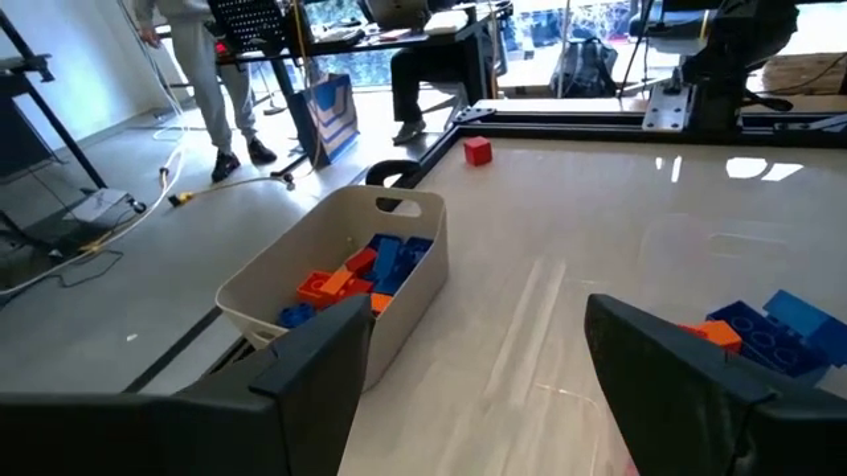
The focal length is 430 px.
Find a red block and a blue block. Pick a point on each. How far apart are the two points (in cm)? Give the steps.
Red block: at (360, 262), depth ≈ 43.3 cm
Blue block: at (289, 312), depth ≈ 40.3 cm
Gap in the image plane ≈ 7.8 cm
Depth gap = 43.3 - 40.3 = 3.0 cm
Distance = √(gap in the image plane² + depth gap²) = √(7.8² + 3.0²) = 8.4 cm
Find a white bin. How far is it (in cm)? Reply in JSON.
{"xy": [334, 232], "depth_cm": 46.9}
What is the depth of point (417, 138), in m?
2.990
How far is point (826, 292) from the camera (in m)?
0.345
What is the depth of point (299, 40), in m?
2.169
